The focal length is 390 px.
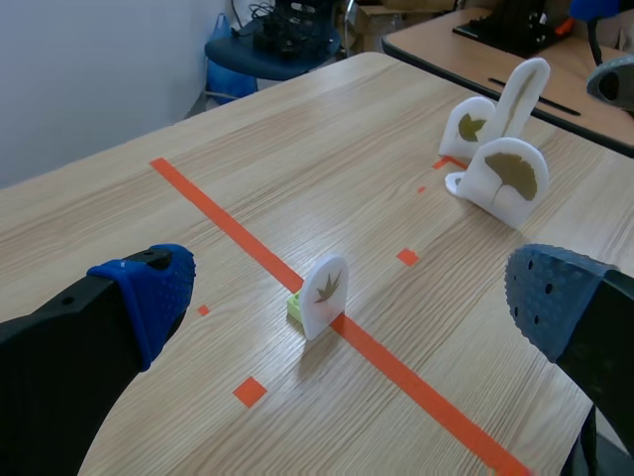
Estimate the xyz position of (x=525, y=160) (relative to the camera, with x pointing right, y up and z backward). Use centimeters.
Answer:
(21.7, 9.1, -41.1)

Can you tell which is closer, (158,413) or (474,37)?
(158,413)

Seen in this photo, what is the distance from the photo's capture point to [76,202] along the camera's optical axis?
1.463 feet

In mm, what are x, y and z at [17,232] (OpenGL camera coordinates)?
(-323, 14, -410)

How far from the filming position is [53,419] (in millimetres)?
69

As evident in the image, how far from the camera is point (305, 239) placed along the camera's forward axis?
43.2cm

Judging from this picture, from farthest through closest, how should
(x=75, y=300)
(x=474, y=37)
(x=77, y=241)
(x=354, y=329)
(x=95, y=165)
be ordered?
(x=474, y=37) > (x=95, y=165) > (x=77, y=241) > (x=354, y=329) > (x=75, y=300)

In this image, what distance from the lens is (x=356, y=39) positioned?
2.323 meters

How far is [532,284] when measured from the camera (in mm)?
101

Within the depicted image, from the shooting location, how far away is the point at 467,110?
1.690 feet

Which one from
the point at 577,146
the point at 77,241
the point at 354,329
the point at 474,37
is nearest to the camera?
the point at 354,329

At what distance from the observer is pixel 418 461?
0.942 feet

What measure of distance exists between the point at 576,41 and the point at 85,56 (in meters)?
1.286

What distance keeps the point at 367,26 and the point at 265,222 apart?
220.0cm

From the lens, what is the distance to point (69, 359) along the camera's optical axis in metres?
0.073

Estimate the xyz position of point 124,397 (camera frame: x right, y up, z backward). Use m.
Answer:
(-0.155, -0.119, -0.304)

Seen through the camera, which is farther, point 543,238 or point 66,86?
point 66,86

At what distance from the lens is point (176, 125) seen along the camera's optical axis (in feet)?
1.871

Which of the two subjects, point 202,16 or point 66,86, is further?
point 202,16

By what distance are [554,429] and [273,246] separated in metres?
0.302

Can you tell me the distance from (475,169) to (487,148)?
0.103 ft

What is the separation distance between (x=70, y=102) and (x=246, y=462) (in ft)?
3.697

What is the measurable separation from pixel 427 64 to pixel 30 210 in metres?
0.730
